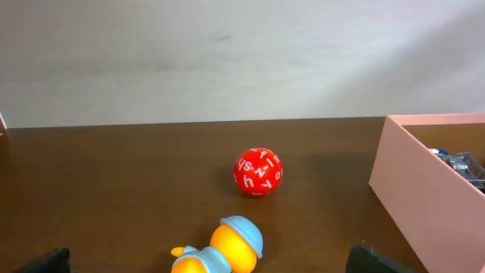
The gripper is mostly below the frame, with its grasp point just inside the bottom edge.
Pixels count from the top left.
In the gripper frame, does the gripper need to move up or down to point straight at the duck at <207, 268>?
down
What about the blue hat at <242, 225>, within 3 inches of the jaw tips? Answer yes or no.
no
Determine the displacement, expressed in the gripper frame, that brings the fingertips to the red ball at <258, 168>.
right: 2.3 inches; down: 3.9 inches; forward: 10.0 inches
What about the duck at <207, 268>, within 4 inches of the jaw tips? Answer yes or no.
no
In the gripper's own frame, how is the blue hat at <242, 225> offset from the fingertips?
right: 1.2 inches; down: 4.4 inches; forward: 6.1 inches
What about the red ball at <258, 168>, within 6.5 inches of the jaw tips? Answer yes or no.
no
